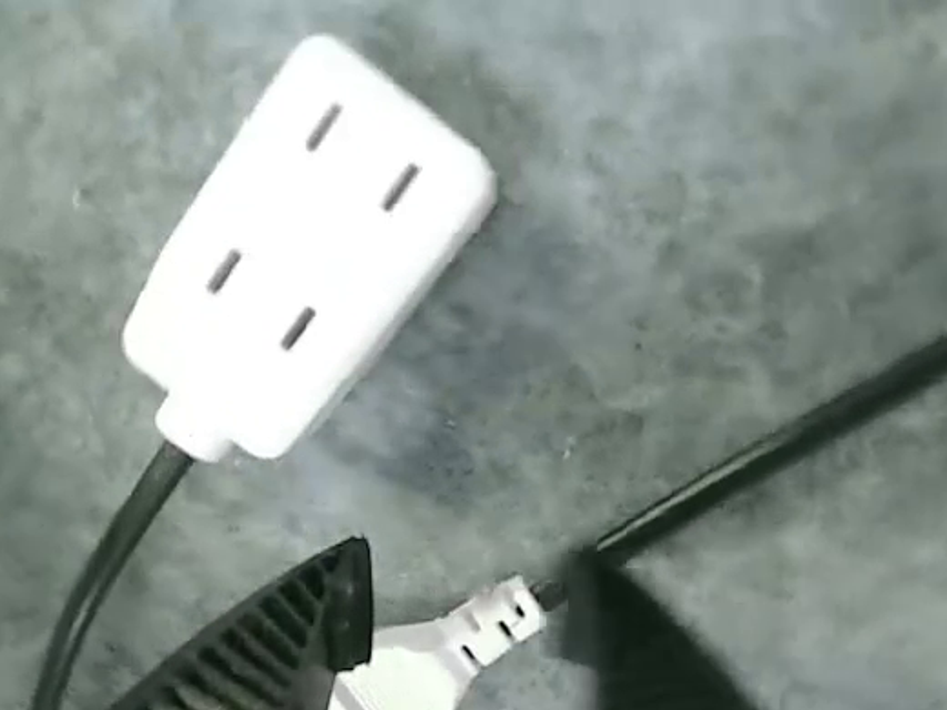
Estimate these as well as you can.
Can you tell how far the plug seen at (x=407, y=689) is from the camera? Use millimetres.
133

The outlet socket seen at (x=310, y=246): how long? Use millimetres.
58

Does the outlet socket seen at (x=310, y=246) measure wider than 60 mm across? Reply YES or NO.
NO

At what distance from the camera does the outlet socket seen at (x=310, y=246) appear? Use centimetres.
10.4

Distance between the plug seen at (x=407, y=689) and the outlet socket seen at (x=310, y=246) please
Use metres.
0.072

